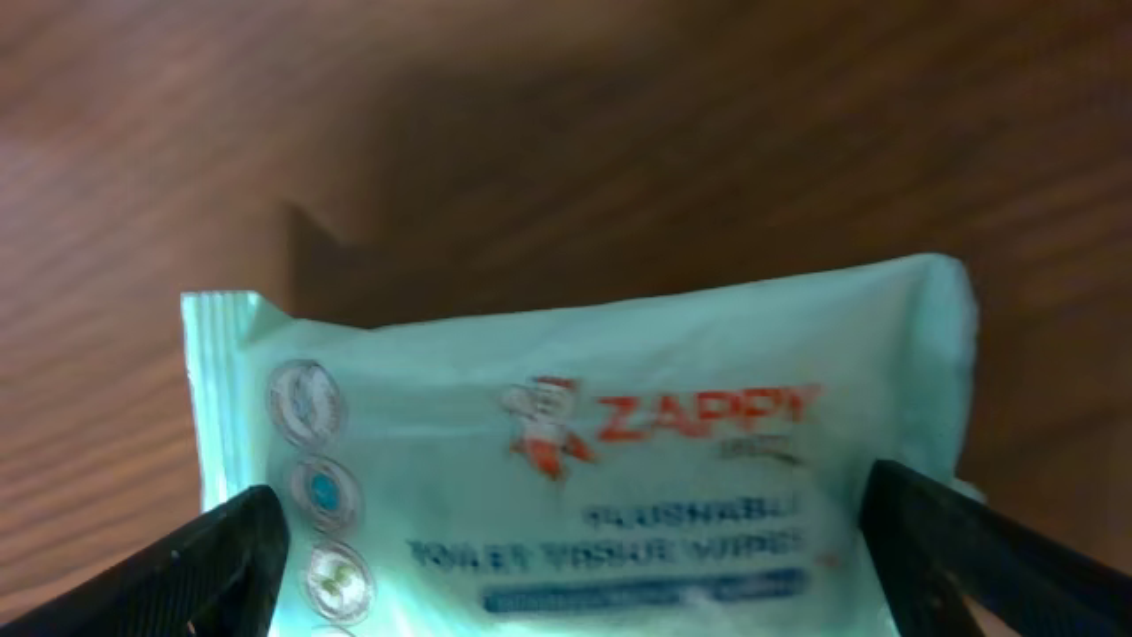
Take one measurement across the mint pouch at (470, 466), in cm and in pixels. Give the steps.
Real span ≈ 13.0 cm
Endpoints: (202, 481), (961, 441)
Span in the image = √((961 - 202)² + (481 - 441)²) = 760 px
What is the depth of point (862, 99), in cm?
9.4
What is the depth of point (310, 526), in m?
0.095
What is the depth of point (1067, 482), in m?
0.092
